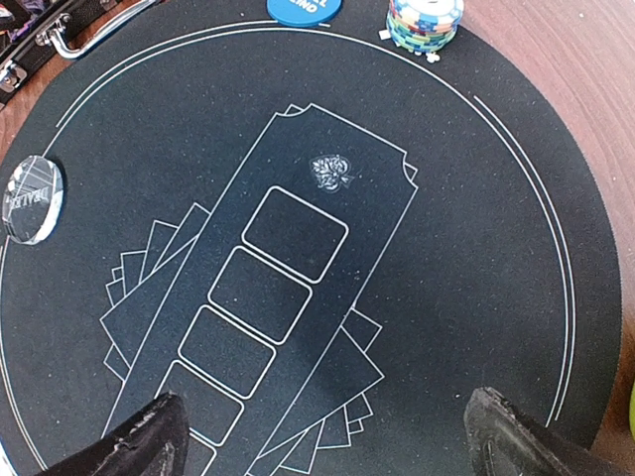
point x=478, y=392 depth: 8.8 centimeters
point x=176, y=38 camera range: 18.5 centimeters
range point x=100, y=116 to point x=132, y=337: 14.2 centimeters
